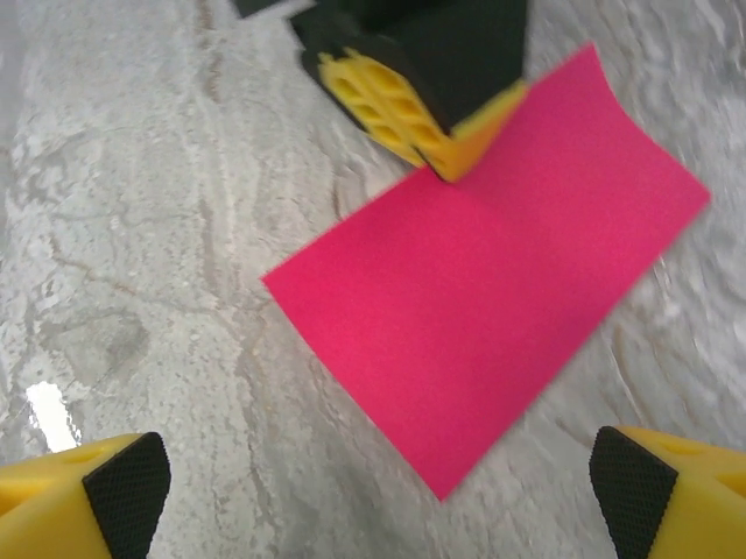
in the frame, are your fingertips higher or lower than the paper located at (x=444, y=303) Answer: lower
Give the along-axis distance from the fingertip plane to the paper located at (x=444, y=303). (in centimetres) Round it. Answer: roughly 8cm
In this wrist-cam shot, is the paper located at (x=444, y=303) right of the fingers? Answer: yes
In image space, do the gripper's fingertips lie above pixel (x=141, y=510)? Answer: yes
